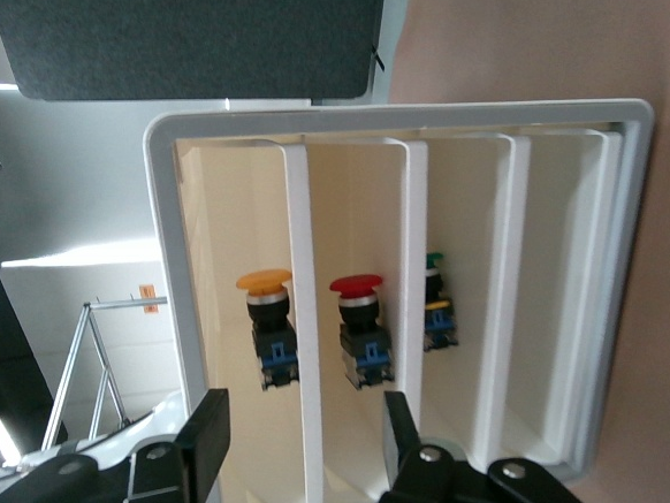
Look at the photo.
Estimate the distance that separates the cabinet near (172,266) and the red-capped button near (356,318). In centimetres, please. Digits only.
14.0

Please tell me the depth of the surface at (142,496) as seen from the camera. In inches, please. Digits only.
3.6

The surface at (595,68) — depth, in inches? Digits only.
12.3

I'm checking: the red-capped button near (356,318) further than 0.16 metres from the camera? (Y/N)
Y

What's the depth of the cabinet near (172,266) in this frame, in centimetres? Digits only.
21.8

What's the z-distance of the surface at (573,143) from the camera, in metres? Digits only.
0.286

